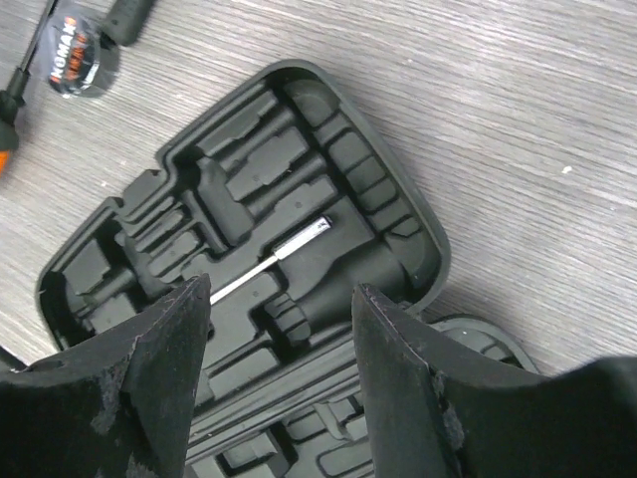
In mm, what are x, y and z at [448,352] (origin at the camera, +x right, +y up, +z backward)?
(25, -22, -86)

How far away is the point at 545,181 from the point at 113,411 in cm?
21.3

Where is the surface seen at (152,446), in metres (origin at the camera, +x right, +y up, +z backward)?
(-0.034, -0.042, -0.084)

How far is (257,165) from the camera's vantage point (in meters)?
0.229

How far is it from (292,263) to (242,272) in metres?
0.029

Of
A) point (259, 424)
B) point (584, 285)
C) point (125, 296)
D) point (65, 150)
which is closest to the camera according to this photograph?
point (584, 285)

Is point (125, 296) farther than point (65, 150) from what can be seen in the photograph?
No

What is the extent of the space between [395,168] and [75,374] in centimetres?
16.7

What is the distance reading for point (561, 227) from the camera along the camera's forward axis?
21.5 cm

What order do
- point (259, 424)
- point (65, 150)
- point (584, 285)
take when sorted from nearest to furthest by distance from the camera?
1. point (584, 285)
2. point (259, 424)
3. point (65, 150)

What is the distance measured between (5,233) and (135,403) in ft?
1.107

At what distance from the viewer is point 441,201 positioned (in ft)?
0.753

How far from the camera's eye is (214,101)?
26.0 centimetres

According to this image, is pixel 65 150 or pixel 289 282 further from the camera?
pixel 65 150

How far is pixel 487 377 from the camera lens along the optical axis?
0.068 metres

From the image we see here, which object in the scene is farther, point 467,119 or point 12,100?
point 12,100

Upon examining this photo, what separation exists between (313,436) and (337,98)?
0.643ft

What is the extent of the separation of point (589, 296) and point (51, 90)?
36.0 cm

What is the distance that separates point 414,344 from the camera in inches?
3.55

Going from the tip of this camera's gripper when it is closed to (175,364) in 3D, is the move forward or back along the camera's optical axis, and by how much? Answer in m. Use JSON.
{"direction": "back", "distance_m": 0.047}

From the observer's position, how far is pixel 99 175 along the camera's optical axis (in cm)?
29.3

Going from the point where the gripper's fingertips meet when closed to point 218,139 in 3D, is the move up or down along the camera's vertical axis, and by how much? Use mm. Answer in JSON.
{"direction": "up", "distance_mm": 72}

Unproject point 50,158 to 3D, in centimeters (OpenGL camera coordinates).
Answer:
(-19.9, 5.9, -30.4)

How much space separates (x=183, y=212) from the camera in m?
0.249

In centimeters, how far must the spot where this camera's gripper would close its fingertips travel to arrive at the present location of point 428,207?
8.8

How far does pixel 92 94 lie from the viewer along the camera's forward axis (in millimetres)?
276

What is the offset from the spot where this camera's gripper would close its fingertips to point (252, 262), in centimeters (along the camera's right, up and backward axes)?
(-2.3, 0.4, -8.9)
